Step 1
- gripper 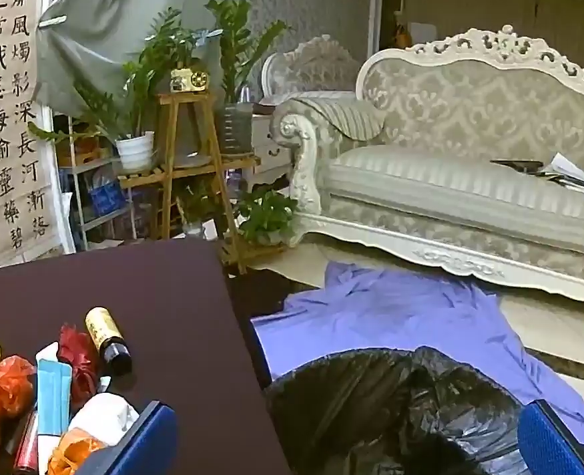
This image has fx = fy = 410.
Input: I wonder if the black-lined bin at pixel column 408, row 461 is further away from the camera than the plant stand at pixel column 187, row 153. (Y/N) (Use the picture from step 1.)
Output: N
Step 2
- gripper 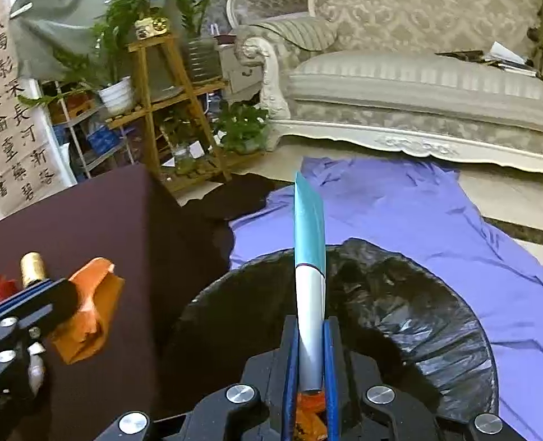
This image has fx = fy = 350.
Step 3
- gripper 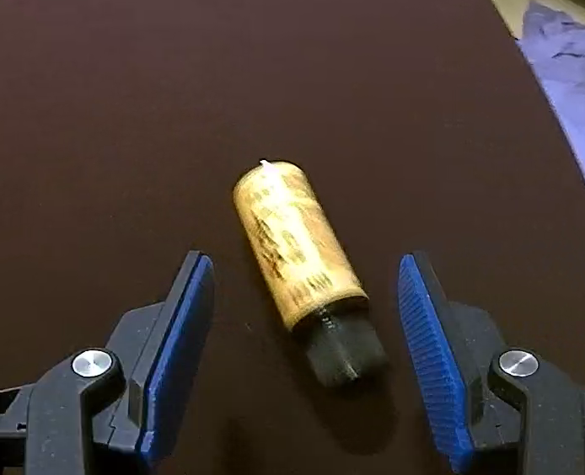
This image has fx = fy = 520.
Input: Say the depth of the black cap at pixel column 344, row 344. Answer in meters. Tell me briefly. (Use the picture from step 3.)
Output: It's about 0.13 meters away.
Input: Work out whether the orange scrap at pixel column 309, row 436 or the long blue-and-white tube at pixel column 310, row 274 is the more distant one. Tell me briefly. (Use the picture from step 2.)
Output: The farther one is the long blue-and-white tube.
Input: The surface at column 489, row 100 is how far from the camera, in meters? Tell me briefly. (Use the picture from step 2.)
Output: 1.11 meters from the camera.
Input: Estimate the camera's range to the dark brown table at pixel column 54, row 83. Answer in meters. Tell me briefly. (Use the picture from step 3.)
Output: Its depth is about 0.22 meters.
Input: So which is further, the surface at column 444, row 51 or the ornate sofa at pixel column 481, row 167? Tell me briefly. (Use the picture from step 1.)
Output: The surface at column 444, row 51 is further away.
